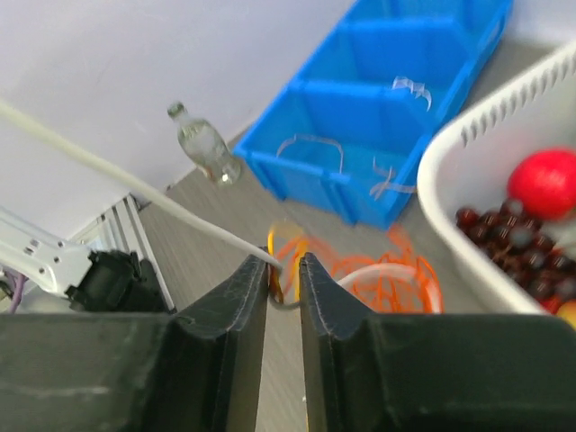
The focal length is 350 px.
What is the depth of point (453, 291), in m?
0.395
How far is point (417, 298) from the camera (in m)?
0.400
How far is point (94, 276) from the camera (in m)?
0.440
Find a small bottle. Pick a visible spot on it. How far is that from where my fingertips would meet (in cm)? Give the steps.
Where the fingertips would meet: pixel (282, 258), depth: about 14.9 cm
Small bottle: pixel (201, 141), depth: about 57.3 cm
Ahead = object depth - fingertip depth = 57.3 - 14.9 = 42.4 cm
Right of the fingertips: about -14.1 cm
Down from the fingertips: about -13.8 cm
Straight-line distance = sqrt(ahead^2 + right^2 + down^2) = sqrt(42.4^2 + (-14.1)^2 + (-13.8)^2) = 46.8 cm
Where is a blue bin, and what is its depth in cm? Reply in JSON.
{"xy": [340, 130], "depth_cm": 56.6}
